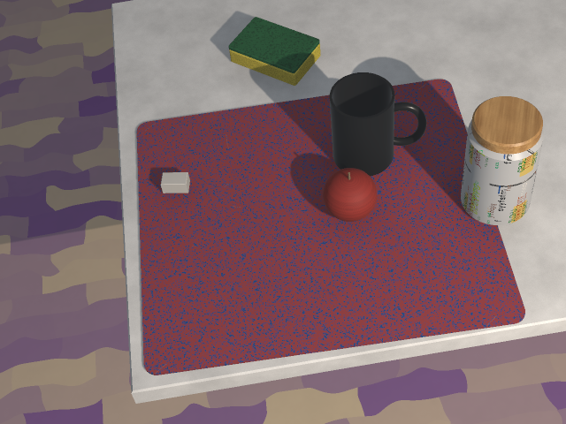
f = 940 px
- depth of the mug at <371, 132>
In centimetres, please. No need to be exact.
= 104
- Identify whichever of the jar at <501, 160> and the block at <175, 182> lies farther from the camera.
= block
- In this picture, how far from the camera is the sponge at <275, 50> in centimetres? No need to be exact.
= 121
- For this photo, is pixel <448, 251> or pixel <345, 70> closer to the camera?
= pixel <448, 251>
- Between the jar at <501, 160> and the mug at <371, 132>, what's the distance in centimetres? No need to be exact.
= 16
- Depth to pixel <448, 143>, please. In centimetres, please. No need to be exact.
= 112
